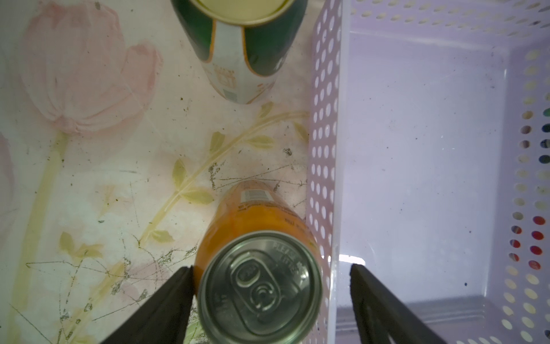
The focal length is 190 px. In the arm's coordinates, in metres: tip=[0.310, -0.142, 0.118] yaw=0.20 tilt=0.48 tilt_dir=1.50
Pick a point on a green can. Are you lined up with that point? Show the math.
Green can: pixel (241, 33)
Going straight down, the gripper lands at: (271, 277)
Gap right in the image ~ -0.014 m
Gap up in the image ~ 0.103 m
Image right, in the arm's axes = (cos(yaw), sin(yaw)) = (cos(0.20), sin(0.20)) = (0.980, 0.199)
Image up, in the arm's axes = (-sin(yaw), cos(yaw)) = (-0.199, 0.980)
Move = gap right * image right + gap up * image up = -0.014 * (0.980, 0.199) + 0.103 * (-0.199, 0.980) = (-0.034, 0.098) m
New position = tip + move = (0.310, -0.142) + (-0.034, 0.098) = (0.276, -0.044) m
Length of the move = sqrt((-0.034)**2 + 0.098**2) = 0.104 m
Lined up (within 0.02 m)? 0.104 >= 0.02, so no
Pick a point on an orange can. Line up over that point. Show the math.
Orange can: pixel (256, 273)
Going straight down, the gripper lands at: (271, 277)
Gap right in the image ~ -0.007 m
Gap up in the image ~ 0.010 m
Image right, in the arm's axes = (cos(yaw), sin(yaw)) = (cos(0.20), sin(0.20)) = (0.980, 0.199)
Image up, in the arm's axes = (-sin(yaw), cos(yaw)) = (-0.199, 0.980)
Move = gap right * image right + gap up * image up = -0.007 * (0.980, 0.199) + 0.010 * (-0.199, 0.980) = (-0.009, 0.008) m
New position = tip + move = (0.310, -0.142) + (-0.009, 0.008) = (0.301, -0.134) m
Length of the move = sqrt((-0.009)**2 + 0.008**2) = 0.012 m
Already lined up (within 0.02 m)? 0.012 < 0.02, so yes
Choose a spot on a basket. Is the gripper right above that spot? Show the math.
Basket: pixel (428, 201)
Going straight down, the gripper lands at: (271, 277)
Gap right in the image ~ 0.197 m
Gap up in the image ~ 0.013 m
Image right, in the arm's axes = (cos(yaw), sin(yaw)) = (cos(0.20), sin(0.20)) = (0.980, 0.199)
Image up, in the arm's axes = (-sin(yaw), cos(yaw)) = (-0.199, 0.980)
Move = gap right * image right + gap up * image up = 0.197 * (0.980, 0.199) + 0.013 * (-0.199, 0.980) = (0.190, 0.052) m
New position = tip + move = (0.310, -0.142) + (0.190, 0.052) = (0.500, -0.090) m
Length of the move = sqrt(0.190**2 + 0.052**2) = 0.197 m
Lined up (within 0.02 m)? 0.197 >= 0.02, so no
